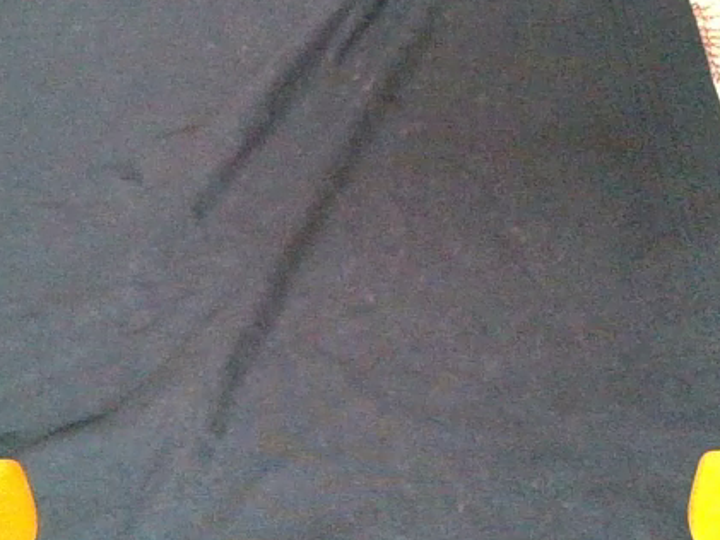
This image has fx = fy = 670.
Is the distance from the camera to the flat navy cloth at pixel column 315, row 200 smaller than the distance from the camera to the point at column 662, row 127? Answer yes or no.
no
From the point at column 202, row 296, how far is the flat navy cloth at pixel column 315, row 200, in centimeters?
~6.1 cm
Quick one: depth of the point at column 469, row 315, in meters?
~0.230 m
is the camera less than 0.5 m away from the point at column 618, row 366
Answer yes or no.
yes
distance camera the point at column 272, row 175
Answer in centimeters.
~26.9 cm
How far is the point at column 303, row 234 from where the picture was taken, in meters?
~0.260 m
